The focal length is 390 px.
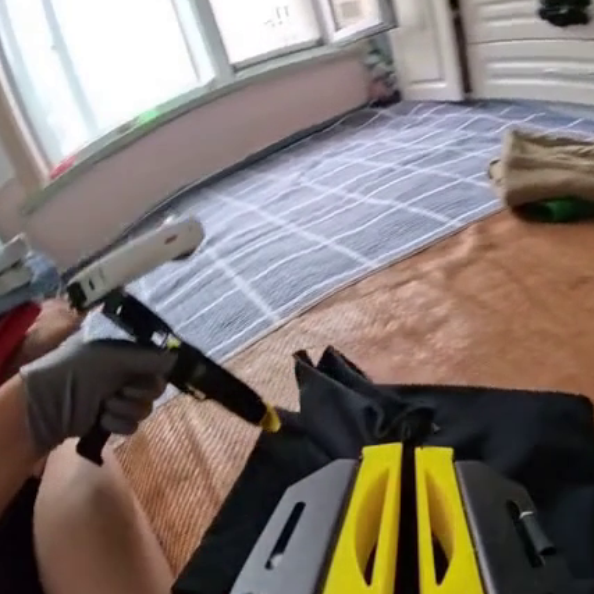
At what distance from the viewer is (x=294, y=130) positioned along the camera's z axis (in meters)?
1.984

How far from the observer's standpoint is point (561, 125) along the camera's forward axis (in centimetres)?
108.9

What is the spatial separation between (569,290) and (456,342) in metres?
0.181

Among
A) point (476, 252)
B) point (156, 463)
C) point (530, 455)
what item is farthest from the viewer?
point (476, 252)

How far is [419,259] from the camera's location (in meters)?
0.616

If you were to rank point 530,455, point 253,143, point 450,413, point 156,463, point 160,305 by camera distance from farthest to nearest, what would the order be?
point 253,143 > point 160,305 > point 156,463 > point 450,413 > point 530,455

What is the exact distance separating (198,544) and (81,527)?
0.110m

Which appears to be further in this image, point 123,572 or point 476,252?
point 476,252

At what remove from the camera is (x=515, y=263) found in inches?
20.54

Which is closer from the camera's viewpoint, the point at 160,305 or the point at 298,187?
the point at 160,305

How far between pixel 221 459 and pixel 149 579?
15.5 cm

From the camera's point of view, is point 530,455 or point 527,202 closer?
point 530,455

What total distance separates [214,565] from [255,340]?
337 millimetres

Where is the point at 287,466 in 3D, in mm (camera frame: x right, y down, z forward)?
(-14, 153, 343)

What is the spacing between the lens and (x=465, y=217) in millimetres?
696

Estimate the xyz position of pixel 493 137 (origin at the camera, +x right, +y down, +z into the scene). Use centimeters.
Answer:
(55.8, -54.8, 113.6)

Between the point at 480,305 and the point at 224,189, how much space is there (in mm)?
1328

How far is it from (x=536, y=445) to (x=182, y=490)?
0.356 metres

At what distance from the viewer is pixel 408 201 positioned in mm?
849

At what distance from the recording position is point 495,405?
0.975 ft

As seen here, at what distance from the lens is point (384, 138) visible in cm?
146.5

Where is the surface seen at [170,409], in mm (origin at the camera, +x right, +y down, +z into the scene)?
(-174, 136, 510)

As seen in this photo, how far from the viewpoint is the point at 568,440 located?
0.762 feet
